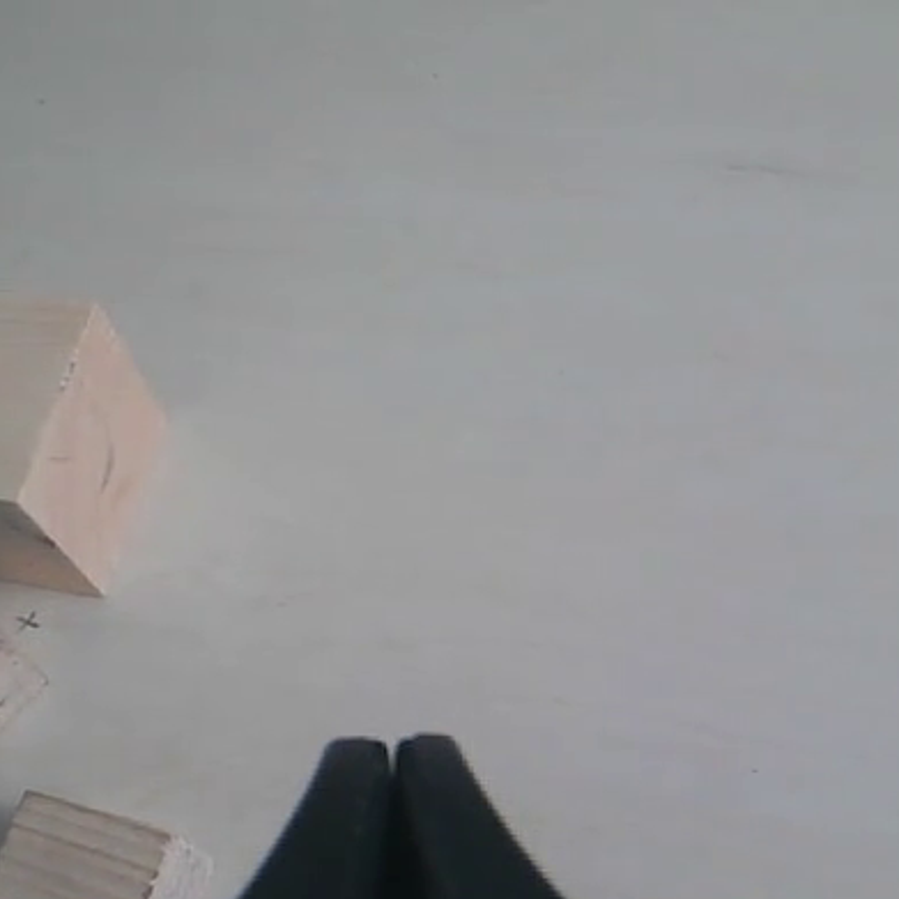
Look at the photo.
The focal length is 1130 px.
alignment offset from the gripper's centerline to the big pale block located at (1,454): left by 12 cm and down by 4 cm
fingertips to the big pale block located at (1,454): 28 cm
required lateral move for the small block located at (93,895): left
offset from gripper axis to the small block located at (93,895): left by 8 cm and down by 15 cm
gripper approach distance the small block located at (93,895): 17 cm
